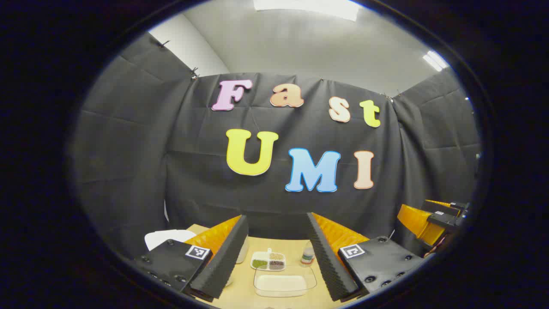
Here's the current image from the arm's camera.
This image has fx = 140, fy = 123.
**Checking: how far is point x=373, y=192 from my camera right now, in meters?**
~0.765 m

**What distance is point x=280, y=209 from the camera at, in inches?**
~32.9 in

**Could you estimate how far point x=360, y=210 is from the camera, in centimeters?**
~76.8 cm

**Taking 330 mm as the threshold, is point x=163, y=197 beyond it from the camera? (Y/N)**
Y

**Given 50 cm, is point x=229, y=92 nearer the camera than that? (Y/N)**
N

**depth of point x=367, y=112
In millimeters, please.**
~846 mm

